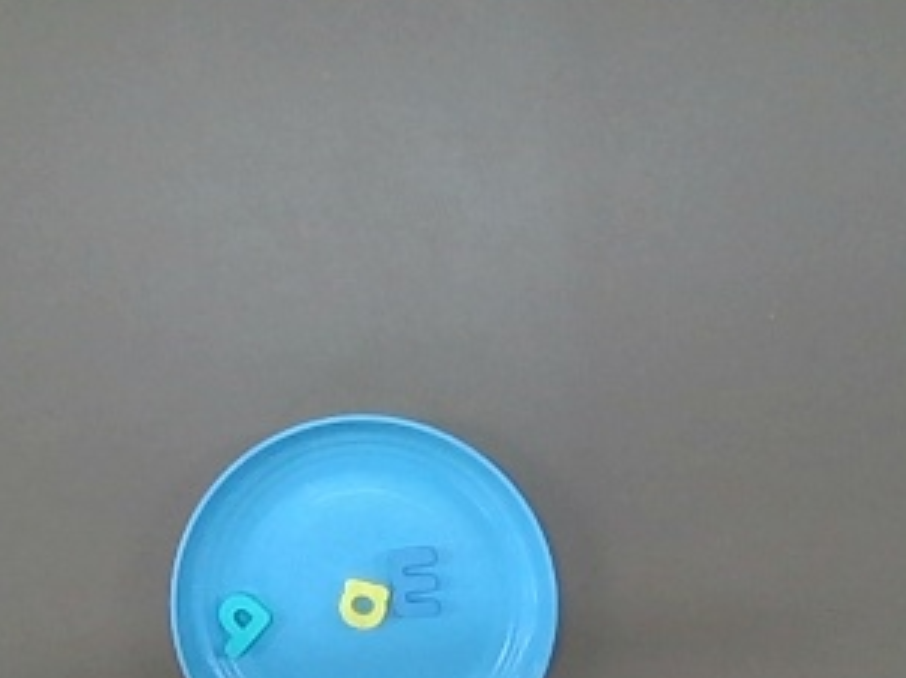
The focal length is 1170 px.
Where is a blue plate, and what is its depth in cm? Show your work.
Pixel: (361, 580)
Opposite edges: (172, 604), (556, 604)
Size in pixels = 556 − 172 = 384 px
True size ≈ 19.6 cm
Distance = focal length × true size / size in pixels = 1170 × 19.6 / 384 = 59.7 cm
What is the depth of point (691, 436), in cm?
60.4
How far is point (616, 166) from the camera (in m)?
0.59
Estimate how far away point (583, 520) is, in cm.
61.0
